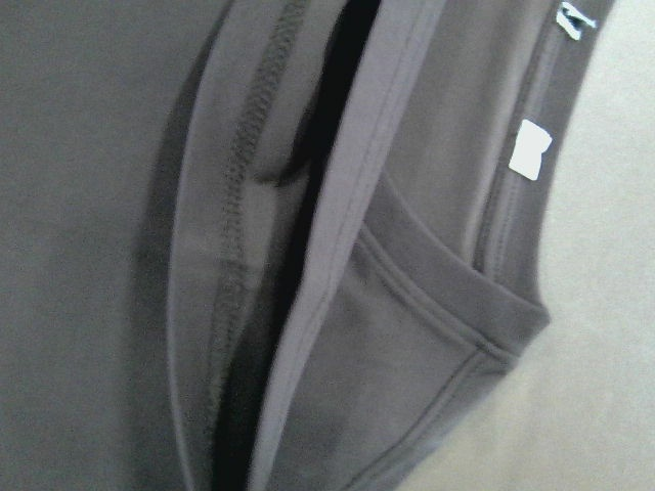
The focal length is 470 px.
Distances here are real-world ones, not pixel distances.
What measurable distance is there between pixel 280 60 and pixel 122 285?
0.277ft

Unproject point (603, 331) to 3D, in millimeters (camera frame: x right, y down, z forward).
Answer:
(101, 32, 174)

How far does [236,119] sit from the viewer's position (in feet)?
0.484

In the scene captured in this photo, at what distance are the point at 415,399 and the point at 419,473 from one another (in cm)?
2.5

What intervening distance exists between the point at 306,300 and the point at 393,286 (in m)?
0.029

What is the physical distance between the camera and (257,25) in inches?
5.87

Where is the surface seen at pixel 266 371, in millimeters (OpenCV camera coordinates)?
(-19, 39, 144)

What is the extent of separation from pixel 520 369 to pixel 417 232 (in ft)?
0.203

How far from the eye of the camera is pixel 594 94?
179mm

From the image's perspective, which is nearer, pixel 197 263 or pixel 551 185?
pixel 197 263

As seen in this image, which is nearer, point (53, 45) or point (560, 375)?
point (53, 45)

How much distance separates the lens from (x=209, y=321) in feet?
0.466

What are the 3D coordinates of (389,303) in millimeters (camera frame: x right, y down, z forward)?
(20, 19, 154)

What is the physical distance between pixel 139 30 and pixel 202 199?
0.054 metres

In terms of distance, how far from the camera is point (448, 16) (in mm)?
165

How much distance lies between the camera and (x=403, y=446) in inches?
5.96

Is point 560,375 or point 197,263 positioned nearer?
point 197,263

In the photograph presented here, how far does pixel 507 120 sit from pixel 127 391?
152 millimetres

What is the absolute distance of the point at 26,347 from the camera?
0.130 m

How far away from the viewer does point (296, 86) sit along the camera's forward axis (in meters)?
0.151

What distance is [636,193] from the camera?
18.1cm
